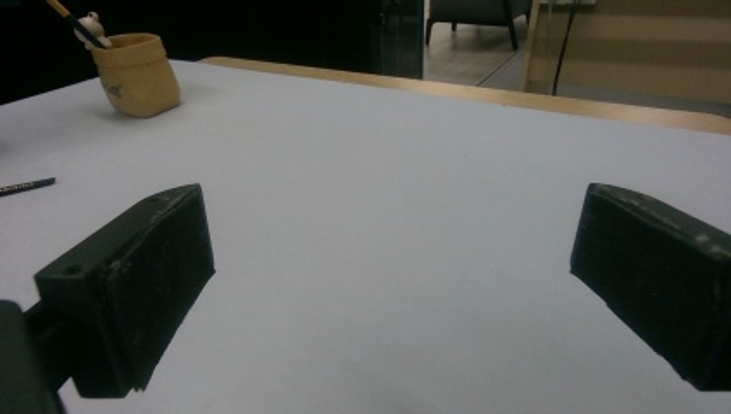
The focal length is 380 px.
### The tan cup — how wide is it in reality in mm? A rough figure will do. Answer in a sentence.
My estimate is 73 millimeters.

